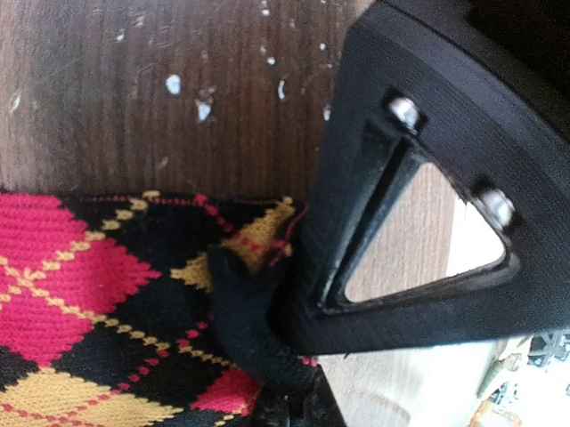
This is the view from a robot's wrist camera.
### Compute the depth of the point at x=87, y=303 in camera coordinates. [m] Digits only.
0.050

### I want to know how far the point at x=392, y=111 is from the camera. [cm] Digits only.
4.5

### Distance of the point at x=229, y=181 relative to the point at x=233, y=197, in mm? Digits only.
4

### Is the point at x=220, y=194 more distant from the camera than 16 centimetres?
no

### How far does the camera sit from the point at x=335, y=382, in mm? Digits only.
121

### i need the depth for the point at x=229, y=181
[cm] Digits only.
7.3

